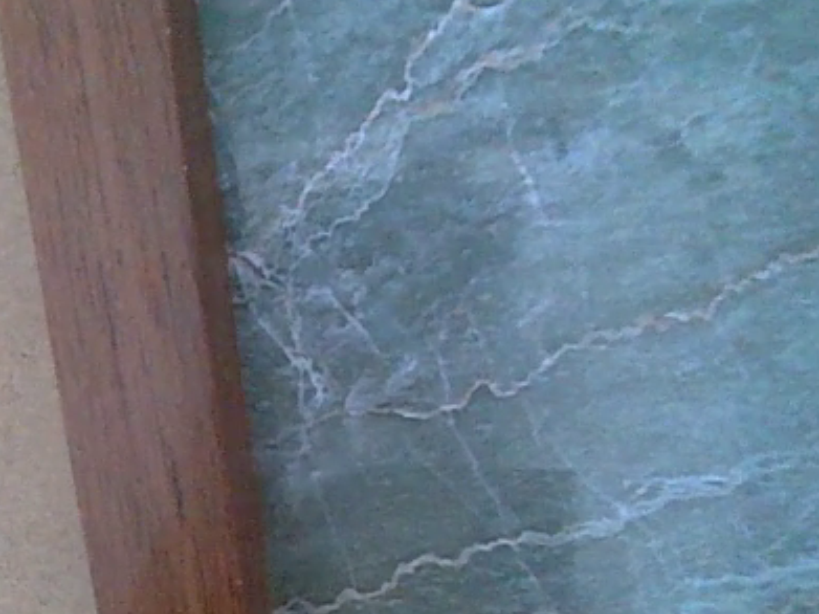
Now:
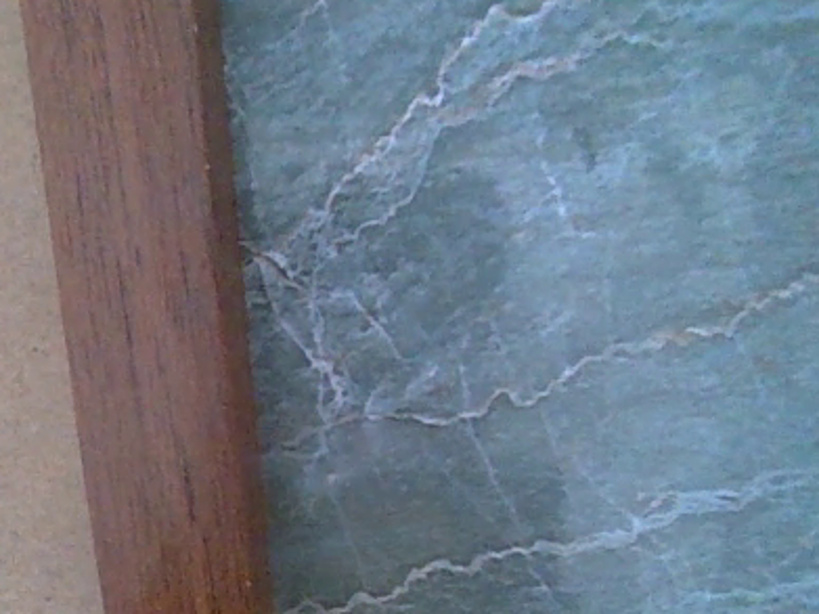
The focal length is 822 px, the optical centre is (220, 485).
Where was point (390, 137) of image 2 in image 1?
[360, 133]
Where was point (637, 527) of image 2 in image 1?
[624, 515]
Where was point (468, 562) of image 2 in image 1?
[455, 556]
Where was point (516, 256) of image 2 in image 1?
[490, 247]
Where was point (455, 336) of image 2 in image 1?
[432, 329]
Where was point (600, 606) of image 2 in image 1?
[589, 596]
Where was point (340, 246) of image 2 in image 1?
[314, 243]
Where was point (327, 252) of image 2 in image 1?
[302, 250]
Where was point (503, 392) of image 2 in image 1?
[483, 384]
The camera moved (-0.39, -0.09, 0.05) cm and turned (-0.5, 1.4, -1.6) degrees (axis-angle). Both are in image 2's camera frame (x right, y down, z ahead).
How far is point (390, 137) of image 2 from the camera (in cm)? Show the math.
Same point in image 1: (360, 133)
Lens distortion: small
Corrected for the turn = (360, 133) rotated by (0.5, -1.4, 1.6) degrees = (350, 130)
Shift in x = 350 − 390 = -40 px
Pixels from centre = 350 − 220 = 130 px
Depth = (focal length × move right − pixels from centre × move ahead) ÷ shift = (822 × (-0.39) − 130 × 0.05) ÷ (-40) = (-320.58 − 6.5) ÷ (-40) = -327.08 ÷ (-40) = 8.2 cm
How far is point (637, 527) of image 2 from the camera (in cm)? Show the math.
Same point in image 1: (624, 515)
Lens distortion: small
Corrected for the turn = (624, 515) rotated by (0.5, -1.4, 1.6) degrees = (598, 518)
Shift in x = 598 − 637 = -39 px
Pixels from centre = 598 − 220 = 378 px
Depth = (focal length × move right − pixels from centre × move ahead) ÷ shift = (822 × (-0.39) − 378 × 0.05) ÷ (-39) = (-320.58 − 18.9) ÷ (-39) = -339.48 ÷ (-39) = 8.7 cm
